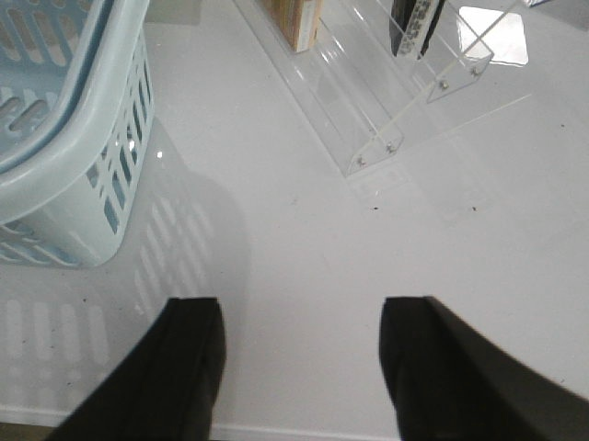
- Find the distance between the spot at pixel [158, 234] and the camera. Measure in cm.
- 36.6 centimeters.
- What's the as-the-crow-flies distance from the spot at pixel [165, 335] to the spot at pixel [158, 234]? Measure in cm.
- 28.1 centimeters.
- The spot at pixel [33, 338] from the spot at pixel [87, 142], distance? Measure in cm.
- 20.8 centimeters.
- Distance to the spot at pixel [33, 338] exceeds distance to the spot at pixel [165, 335] by how much? Measure in cm.
- 23.0 centimeters.
- Depth to the spot at pixel [87, 142], please. Measure in cm.
- 19.1 centimeters.
